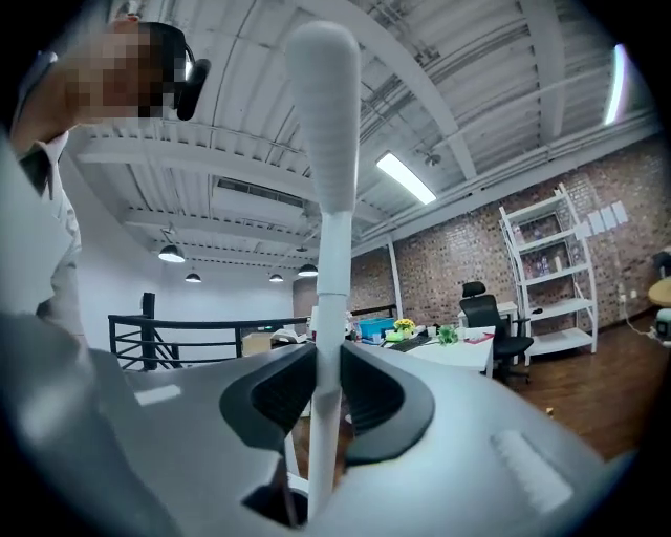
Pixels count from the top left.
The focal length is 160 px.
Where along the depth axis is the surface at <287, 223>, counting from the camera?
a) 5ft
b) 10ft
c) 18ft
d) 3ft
b
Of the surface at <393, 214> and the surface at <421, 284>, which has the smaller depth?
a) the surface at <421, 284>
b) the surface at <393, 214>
a
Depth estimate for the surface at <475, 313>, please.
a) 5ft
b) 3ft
a
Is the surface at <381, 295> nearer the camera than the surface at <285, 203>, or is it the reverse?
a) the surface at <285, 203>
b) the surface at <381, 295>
a
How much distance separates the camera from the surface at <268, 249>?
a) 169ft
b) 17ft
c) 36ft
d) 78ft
b
